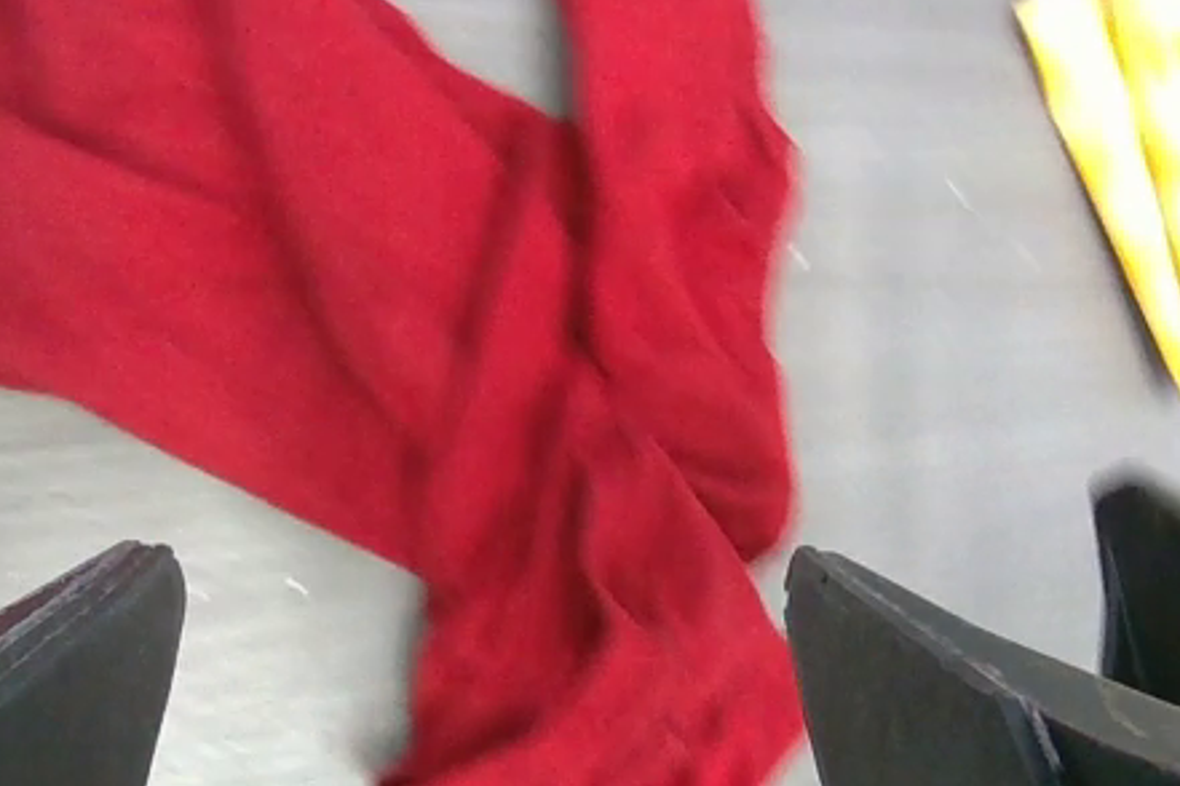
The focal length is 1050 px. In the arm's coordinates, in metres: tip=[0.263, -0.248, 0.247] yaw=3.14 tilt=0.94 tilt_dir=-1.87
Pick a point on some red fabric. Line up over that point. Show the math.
Red fabric: at (137, 169)
Spot straight below the gripper: (239, 507)
Error right in the picture: about -0.035 m
Error up in the picture: about 0.111 m
Picture right, in the arm's axes = (cos(yaw), sin(yaw)) = (cos(3.14), sin(3.14)) = (-1.000, 0.002)
Picture up, in the arm's axes = (-sin(yaw), cos(yaw)) = (-0.002, -1.000)
Move = error right * picture right + error up * picture up = -0.035 * (-1.000, 0.002) + 0.111 * (-0.002, -1.000) = (0.035, -0.111) m
Goal = tip + move = (0.263, -0.248) + (0.035, -0.111) = (0.298, -0.359) m
Distance to move = sqrt(0.035^2 + (-0.111)^2) = 0.116 m
Lined up already (within 0.02 m)? 0.116 >= 0.02, so no
